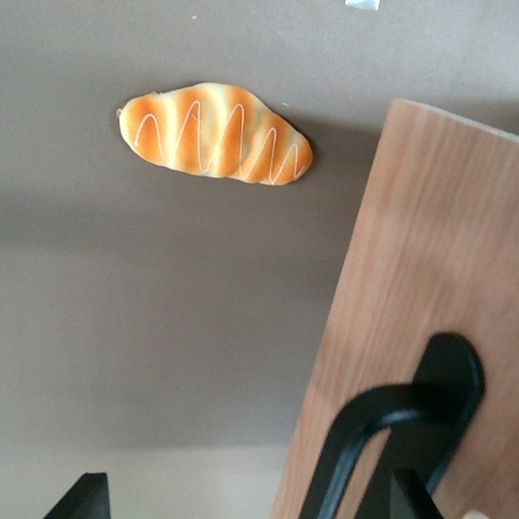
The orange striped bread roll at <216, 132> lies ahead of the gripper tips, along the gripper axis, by 17.2 cm.
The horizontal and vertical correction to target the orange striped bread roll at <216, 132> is 3.0 cm to the left and 13.7 cm up.
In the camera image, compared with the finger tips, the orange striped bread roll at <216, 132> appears higher.
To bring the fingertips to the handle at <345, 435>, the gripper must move 3.2 cm to the right, 1.3 cm up and 1.1 cm back.
